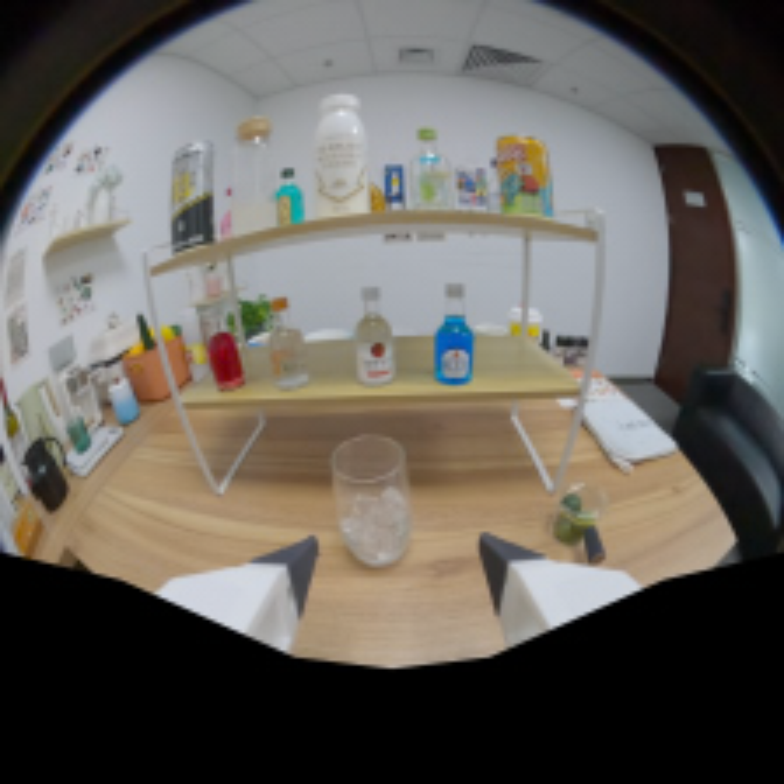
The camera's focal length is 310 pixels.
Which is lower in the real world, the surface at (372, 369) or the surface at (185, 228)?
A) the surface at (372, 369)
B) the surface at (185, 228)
A) the surface at (372, 369)

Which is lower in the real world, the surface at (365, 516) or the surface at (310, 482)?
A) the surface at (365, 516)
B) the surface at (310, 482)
B) the surface at (310, 482)

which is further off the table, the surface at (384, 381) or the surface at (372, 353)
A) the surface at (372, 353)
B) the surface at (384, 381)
A) the surface at (372, 353)

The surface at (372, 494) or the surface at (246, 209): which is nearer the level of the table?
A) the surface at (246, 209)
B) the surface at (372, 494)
B) the surface at (372, 494)

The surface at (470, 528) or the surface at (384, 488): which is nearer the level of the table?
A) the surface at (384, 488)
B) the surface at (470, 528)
B) the surface at (470, 528)

